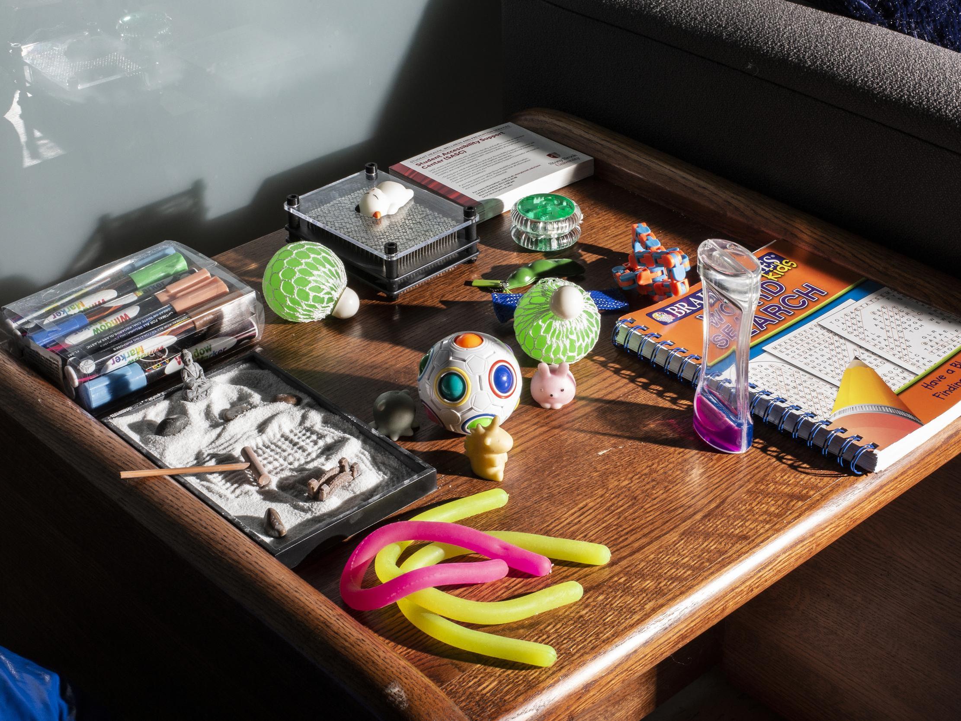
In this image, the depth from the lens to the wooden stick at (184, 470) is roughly 38.0 inches.
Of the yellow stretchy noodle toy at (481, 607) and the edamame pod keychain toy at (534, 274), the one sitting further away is the edamame pod keychain toy.
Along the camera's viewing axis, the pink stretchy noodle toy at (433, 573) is 34.4 inches out.
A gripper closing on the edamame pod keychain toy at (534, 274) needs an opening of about 0.6 inches.
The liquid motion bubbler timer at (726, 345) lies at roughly 38.4 inches from the camera.
